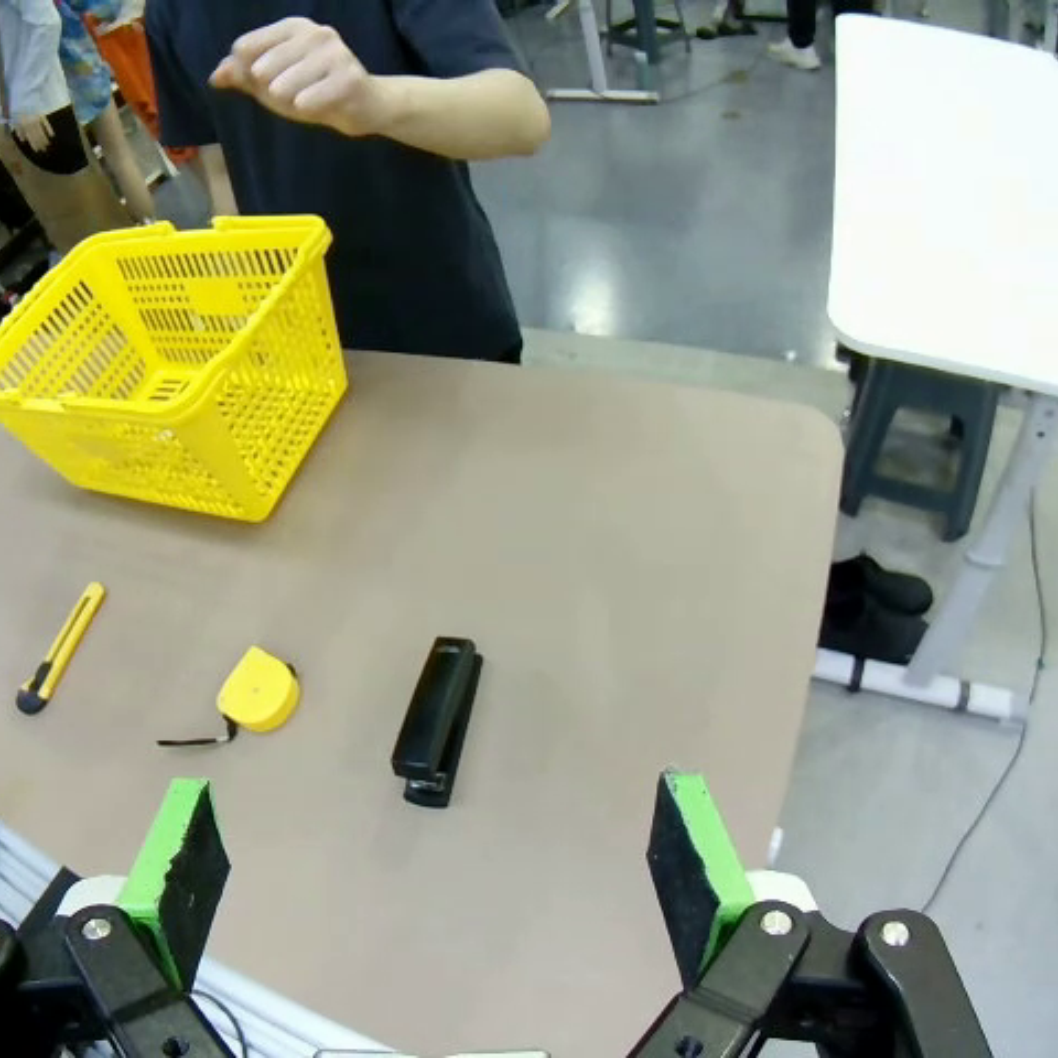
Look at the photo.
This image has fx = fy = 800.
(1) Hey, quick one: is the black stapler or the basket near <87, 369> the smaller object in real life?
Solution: black stapler
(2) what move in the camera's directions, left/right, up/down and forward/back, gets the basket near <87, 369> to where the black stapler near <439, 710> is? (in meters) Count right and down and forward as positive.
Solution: 0.39, 0.31, -0.30
